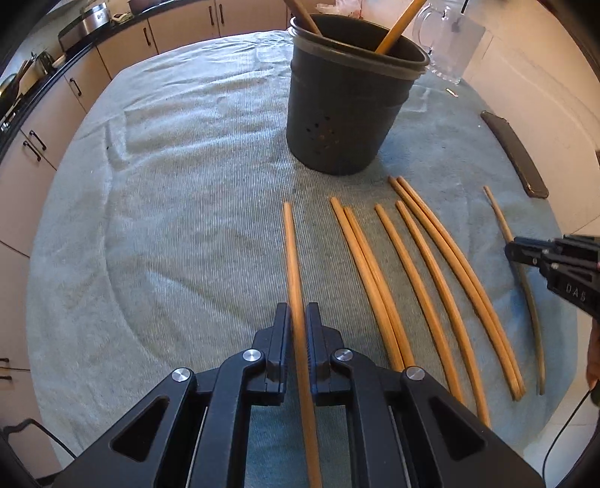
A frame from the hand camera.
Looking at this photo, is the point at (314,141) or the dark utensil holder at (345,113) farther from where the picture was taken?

point at (314,141)

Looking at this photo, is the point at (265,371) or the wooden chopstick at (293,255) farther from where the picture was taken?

wooden chopstick at (293,255)

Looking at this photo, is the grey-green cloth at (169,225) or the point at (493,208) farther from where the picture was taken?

point at (493,208)

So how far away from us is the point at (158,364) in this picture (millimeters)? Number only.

111

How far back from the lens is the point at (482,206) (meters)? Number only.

0.168

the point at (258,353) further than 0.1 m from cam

Nope

